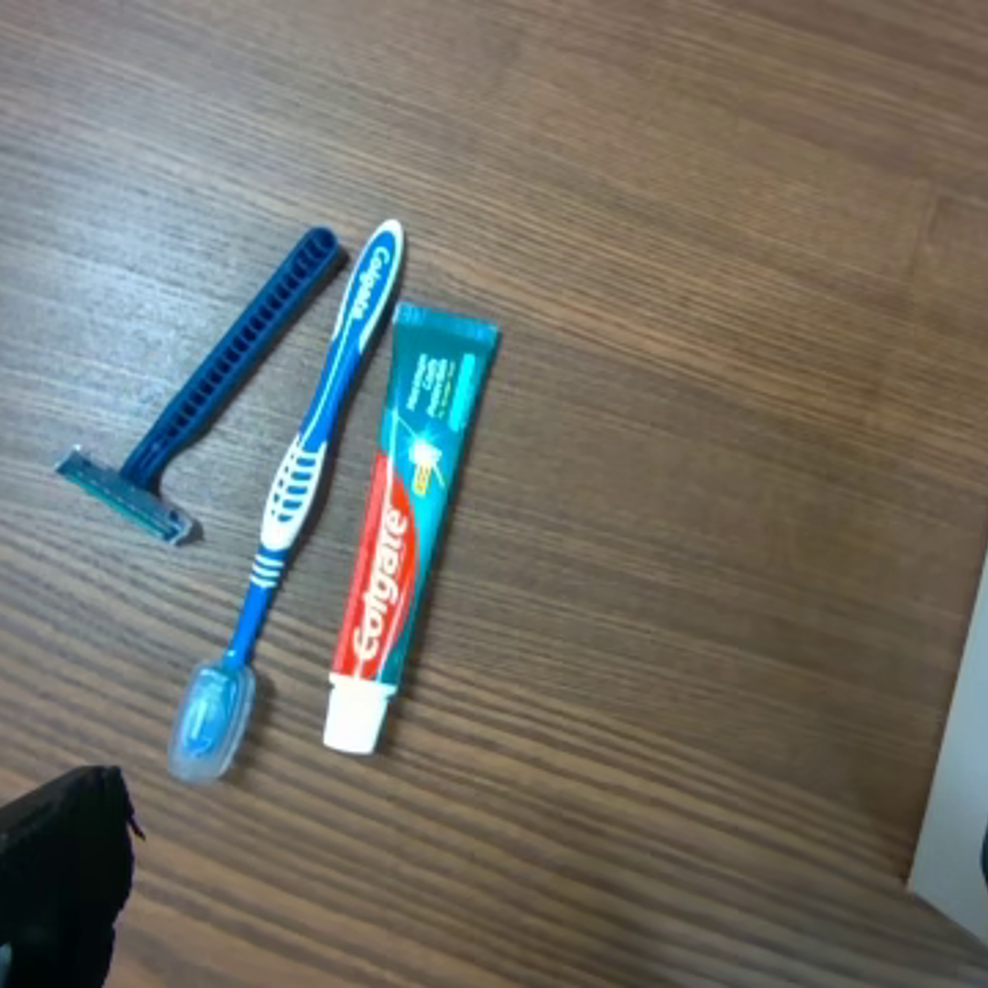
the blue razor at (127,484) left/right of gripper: left
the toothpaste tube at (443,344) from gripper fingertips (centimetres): 22.0
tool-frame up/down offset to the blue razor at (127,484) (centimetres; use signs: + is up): -4.7
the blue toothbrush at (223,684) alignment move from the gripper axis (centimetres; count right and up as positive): [-10.4, -9.9]
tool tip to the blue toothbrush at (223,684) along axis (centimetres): 14.8
